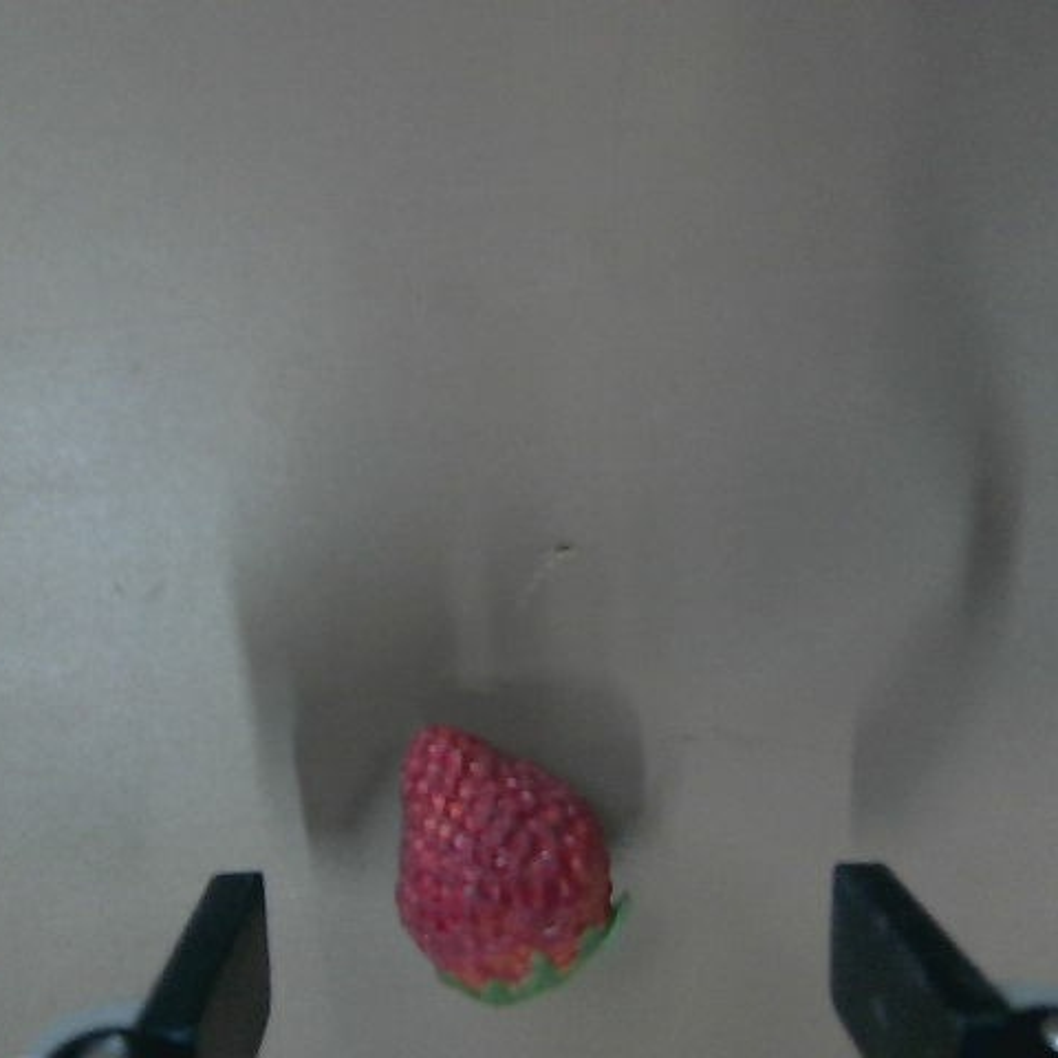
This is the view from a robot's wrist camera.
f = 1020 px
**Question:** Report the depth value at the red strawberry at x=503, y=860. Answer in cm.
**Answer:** That's 13.7 cm.

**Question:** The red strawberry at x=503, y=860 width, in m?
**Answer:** Approximately 0.028 m.

